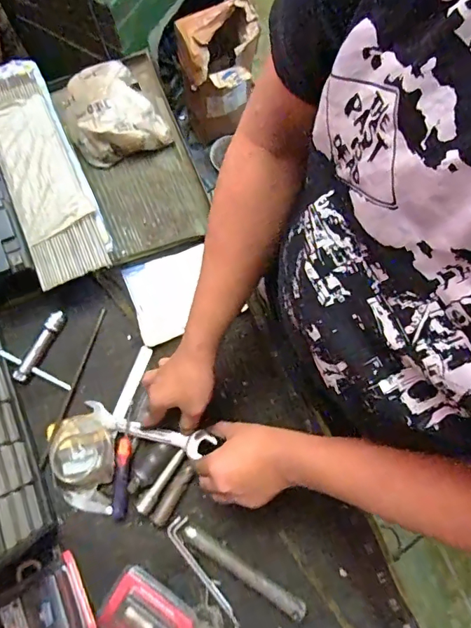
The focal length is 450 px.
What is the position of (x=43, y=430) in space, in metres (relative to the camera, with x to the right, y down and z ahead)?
(-0.265, 0.157, 0.642)

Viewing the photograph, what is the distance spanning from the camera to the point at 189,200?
0.728 meters

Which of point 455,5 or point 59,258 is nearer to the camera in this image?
point 455,5

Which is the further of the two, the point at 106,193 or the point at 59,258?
the point at 106,193

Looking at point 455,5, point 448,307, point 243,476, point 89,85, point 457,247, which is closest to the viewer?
point 455,5

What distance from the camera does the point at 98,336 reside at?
684 millimetres

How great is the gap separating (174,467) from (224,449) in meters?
0.127

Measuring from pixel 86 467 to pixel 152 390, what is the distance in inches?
6.85

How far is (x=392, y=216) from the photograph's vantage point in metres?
0.277

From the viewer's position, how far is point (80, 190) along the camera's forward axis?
659 mm

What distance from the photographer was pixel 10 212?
0.618 m

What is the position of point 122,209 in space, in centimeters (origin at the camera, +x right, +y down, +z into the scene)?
(-18.5, -17.4, 72.9)

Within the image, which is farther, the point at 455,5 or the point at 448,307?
the point at 448,307

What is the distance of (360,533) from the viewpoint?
2.088ft

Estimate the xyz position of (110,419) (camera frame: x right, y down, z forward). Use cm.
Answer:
(-17.4, 14.2, 64.4)

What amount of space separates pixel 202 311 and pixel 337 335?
7.15 inches

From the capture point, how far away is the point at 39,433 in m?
0.638

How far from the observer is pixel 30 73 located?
0.680 metres

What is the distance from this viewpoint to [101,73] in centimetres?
71.4

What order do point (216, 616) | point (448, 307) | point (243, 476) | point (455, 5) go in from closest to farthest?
point (455, 5) → point (448, 307) → point (243, 476) → point (216, 616)

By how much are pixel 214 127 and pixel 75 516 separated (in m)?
1.196

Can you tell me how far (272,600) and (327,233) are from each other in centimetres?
50.1

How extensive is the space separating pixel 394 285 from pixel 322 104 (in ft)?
0.427
